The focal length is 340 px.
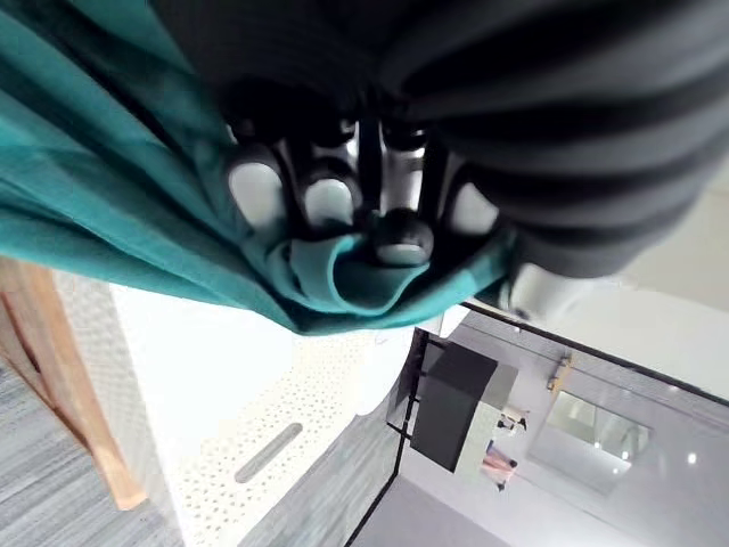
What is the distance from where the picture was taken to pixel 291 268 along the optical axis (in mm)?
83

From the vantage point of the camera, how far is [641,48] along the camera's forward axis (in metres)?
0.041

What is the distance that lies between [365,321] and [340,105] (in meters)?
0.055

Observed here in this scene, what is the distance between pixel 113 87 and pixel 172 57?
0.94 inches

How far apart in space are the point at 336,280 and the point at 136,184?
81mm

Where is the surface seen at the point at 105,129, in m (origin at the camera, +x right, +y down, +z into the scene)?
(-0.084, -0.048, 0.108)

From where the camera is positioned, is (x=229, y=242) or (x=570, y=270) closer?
(x=570, y=270)

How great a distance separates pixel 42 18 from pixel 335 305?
0.115 meters

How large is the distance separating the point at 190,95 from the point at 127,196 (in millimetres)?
38

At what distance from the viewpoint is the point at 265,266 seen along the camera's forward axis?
0.089 meters

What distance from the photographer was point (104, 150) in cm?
11.0

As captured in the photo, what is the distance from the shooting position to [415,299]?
3.68 inches

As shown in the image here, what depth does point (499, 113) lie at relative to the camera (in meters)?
0.051

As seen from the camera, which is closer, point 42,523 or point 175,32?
point 175,32

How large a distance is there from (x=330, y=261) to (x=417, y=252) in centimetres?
2.0

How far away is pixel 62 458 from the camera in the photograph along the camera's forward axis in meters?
0.856

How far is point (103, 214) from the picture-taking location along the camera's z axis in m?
0.111

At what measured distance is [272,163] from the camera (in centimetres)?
7.4

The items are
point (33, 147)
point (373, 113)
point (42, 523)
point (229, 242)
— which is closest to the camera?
point (373, 113)

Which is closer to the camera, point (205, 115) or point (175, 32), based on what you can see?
point (175, 32)

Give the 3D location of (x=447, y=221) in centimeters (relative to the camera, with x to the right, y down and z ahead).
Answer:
(1.7, -1.5, 8.3)

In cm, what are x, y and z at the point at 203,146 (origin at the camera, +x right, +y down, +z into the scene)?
(-5.6, -4.4, 11.2)

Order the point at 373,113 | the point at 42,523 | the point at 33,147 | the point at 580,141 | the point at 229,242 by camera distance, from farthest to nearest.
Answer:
the point at 42,523 > the point at 229,242 > the point at 33,147 > the point at 373,113 > the point at 580,141
